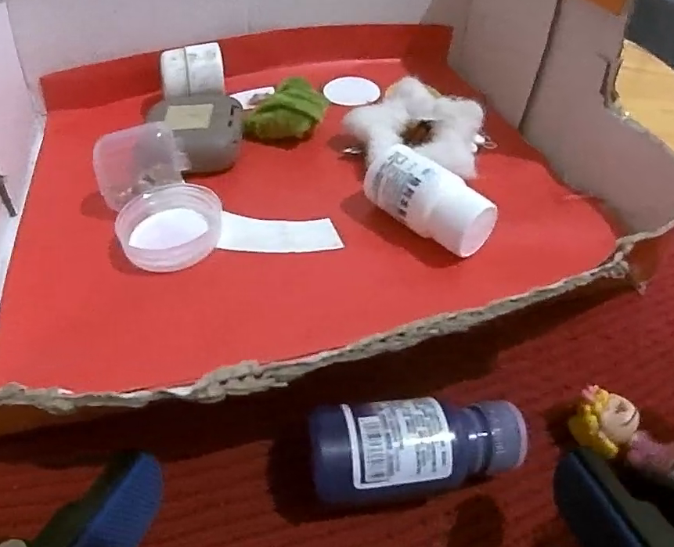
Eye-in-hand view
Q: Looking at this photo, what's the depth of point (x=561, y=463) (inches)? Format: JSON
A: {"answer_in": 3.9}
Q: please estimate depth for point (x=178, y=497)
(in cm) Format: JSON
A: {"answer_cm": 11.8}
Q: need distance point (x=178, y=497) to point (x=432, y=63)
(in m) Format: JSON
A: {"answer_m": 0.287}
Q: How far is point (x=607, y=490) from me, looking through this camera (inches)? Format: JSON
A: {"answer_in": 3.1}
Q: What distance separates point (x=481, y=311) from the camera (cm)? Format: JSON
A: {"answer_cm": 10.4}
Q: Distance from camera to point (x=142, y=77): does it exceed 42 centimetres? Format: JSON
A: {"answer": false}
